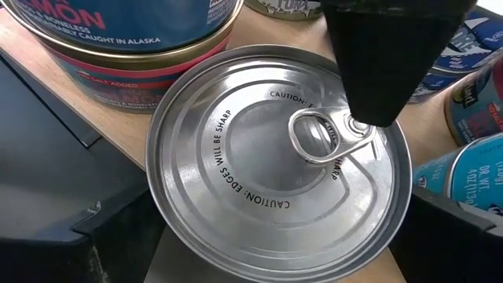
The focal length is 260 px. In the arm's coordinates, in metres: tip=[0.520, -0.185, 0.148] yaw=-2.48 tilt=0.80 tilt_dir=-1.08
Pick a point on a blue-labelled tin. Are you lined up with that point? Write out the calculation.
Blue-labelled tin: pixel (464, 175)
Where the gripper would land if lowered straight down: (276, 185)
Error right in the picture ~ 0.062 m
Error up in the picture ~ -0.002 m
Picture right, in the arm's axes = (cos(yaw), sin(yaw)) = (cos(-2.48), sin(-2.48)) = (-0.789, -0.614)
Picture up, in the arm's axes = (-sin(yaw), cos(yaw)) = (0.614, -0.789)
Move = error right * picture right + error up * picture up = 0.062 * (-0.789, -0.614) + (-0.002) * (0.614, -0.789) = (-0.050, -0.036) m
Goal = tip + move = (0.520, -0.185) + (-0.050, -0.036) = (0.470, -0.221) m
Distance to move = sqrt((-0.050)**2 + (-0.036)**2) = 0.062 m
Lined up (within 0.02 m)? 0.062 >= 0.02, so no
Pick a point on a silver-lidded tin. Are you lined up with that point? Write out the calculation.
Silver-lidded tin: pixel (288, 219)
Where the gripper would land if lowered straight down: (276, 185)
Error right in the picture ~ -0.004 m
Error up in the picture ~ -0.018 m
Picture right, in the arm's axes = (cos(yaw), sin(yaw)) = (cos(-2.48), sin(-2.48)) = (-0.789, -0.614)
Picture up, in the arm's axes = (-sin(yaw), cos(yaw)) = (0.614, -0.789)
Move = error right * picture right + error up * picture up = -0.004 * (-0.789, -0.614) + (-0.018) * (0.614, -0.789) = (-0.008, 0.017) m
Goal = tip + move = (0.520, -0.185) + (-0.008, 0.017) = (0.512, -0.168) m
Distance to move = sqrt((-0.008)**2 + 0.017**2) = 0.019 m
Lined up (within 0.02 m)? 0.019 < 0.02, so yes
